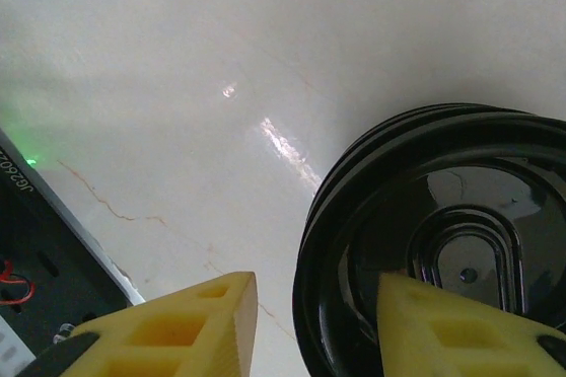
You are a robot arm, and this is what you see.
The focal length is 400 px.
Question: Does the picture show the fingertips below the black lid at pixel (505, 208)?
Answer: yes

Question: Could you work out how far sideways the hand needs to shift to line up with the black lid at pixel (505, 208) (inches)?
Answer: right: 1.9

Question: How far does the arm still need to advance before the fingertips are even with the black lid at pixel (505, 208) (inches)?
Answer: 0.6

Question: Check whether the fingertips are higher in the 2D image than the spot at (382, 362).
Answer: yes

